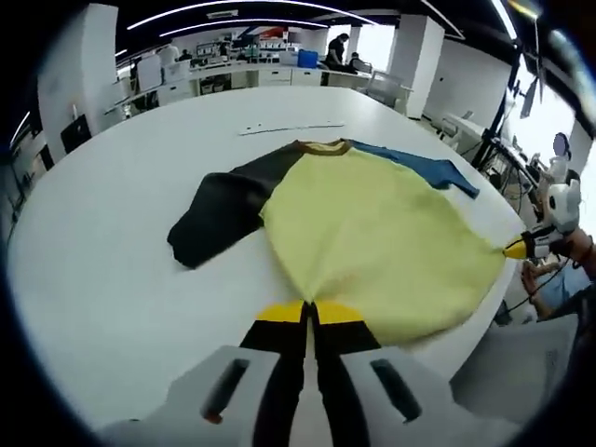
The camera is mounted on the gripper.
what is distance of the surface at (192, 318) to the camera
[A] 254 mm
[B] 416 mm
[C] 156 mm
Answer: [C]
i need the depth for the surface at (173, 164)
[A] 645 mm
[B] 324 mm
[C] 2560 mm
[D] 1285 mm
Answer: [B]
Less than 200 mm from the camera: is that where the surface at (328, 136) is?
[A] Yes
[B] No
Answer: [B]
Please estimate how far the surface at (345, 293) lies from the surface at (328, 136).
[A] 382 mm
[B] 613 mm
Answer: [A]
